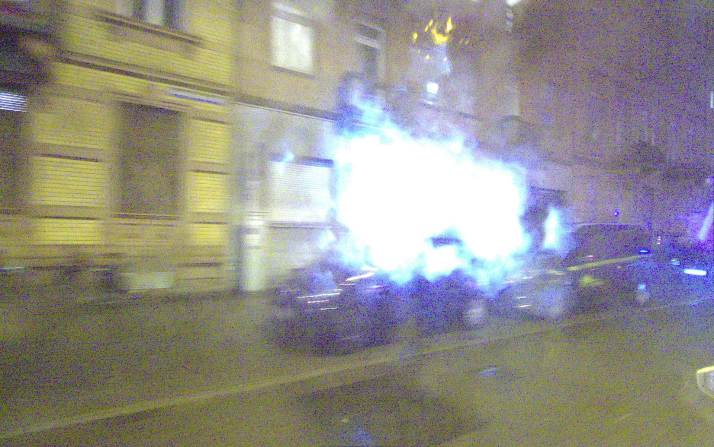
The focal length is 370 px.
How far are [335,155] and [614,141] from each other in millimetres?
14343

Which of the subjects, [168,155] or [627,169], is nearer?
[168,155]

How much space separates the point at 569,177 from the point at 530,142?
3.17 m

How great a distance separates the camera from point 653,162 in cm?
1621

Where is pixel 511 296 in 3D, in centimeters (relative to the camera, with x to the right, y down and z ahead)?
(272, 121, 657)

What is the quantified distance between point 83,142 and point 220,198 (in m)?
2.61

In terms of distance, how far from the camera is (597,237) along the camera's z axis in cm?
761

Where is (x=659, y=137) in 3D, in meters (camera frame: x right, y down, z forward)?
(15.64, -4.43, 19.11)

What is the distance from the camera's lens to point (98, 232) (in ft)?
22.9

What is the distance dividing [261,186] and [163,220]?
216 cm

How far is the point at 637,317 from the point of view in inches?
321

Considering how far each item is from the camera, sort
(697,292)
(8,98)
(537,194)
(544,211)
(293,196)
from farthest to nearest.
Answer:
(544,211)
(537,194)
(697,292)
(293,196)
(8,98)

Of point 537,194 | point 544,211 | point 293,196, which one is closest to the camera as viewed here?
point 293,196

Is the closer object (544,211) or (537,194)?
(537,194)

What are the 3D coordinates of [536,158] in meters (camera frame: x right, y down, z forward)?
(6.56, -2.40, 13.62)

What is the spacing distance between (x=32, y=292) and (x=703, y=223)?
104 ft

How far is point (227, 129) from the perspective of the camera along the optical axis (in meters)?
8.12

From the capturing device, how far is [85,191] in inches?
272

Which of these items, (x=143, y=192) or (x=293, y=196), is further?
(x=293, y=196)

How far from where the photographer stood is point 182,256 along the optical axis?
25.0 feet

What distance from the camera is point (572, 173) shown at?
14.9 m

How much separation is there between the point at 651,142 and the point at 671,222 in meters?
4.58

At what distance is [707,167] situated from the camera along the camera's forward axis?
763 inches
